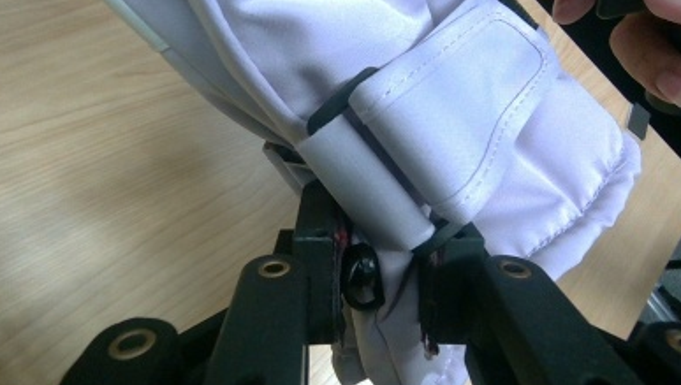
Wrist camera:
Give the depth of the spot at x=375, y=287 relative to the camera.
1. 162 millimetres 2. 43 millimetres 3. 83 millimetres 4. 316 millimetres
3.
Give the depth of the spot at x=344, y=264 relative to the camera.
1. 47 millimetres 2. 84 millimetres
2.
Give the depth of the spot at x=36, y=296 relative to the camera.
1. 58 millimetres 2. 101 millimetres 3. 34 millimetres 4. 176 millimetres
4.
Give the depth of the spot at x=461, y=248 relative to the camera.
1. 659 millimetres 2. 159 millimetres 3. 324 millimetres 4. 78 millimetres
4.
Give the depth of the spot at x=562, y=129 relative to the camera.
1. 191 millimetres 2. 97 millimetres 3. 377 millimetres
2.
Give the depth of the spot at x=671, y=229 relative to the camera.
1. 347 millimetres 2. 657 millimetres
1.
